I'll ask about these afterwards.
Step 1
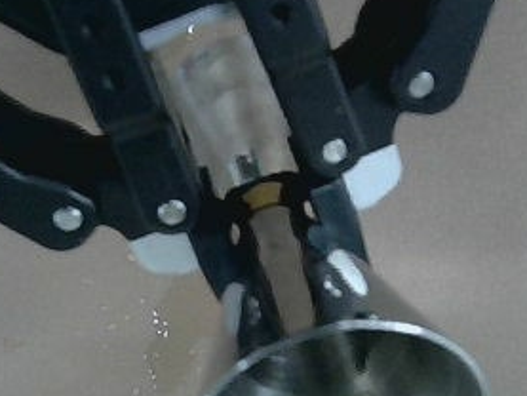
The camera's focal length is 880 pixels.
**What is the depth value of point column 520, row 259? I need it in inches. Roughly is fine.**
12

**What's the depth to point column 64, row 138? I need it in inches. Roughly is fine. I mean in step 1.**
6

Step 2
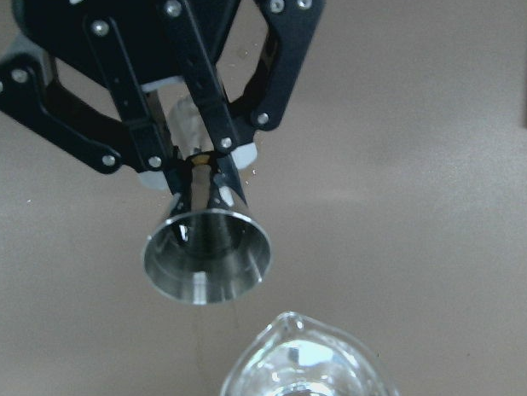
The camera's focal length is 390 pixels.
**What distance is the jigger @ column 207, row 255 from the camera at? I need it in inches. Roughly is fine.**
7

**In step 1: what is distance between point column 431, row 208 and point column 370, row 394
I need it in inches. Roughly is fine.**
6

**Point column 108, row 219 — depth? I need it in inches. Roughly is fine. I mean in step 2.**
14

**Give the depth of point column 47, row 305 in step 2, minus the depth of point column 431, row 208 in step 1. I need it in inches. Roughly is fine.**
2

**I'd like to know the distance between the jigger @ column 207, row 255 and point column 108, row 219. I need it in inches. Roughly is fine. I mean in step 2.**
8

